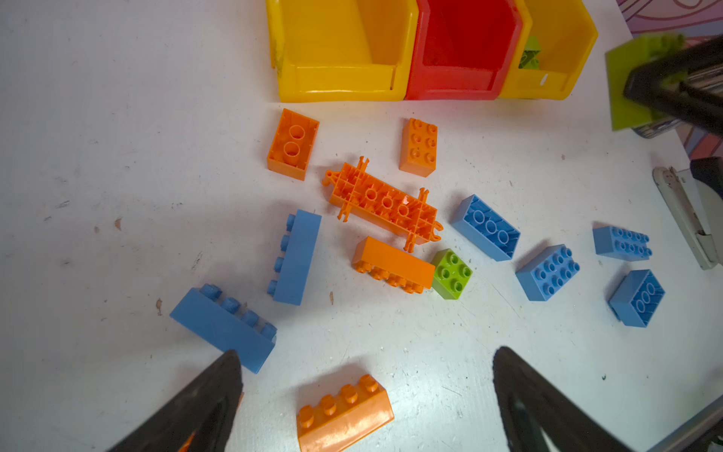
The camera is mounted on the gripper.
**Question:** Of the red plastic bin and the orange brick seen at <290, 154>, which one is farther from the camera? Tell me briefly.
**Answer:** Farther: the red plastic bin

**Question:** What's the physical length of the orange brick seen at <290, 154>? Tell me briefly.
**Answer:** 2.0 inches, roughly.

**Question:** Does the orange brick seen at <290, 154> measure less than 0.52 inches from side to side?
**Answer:** no

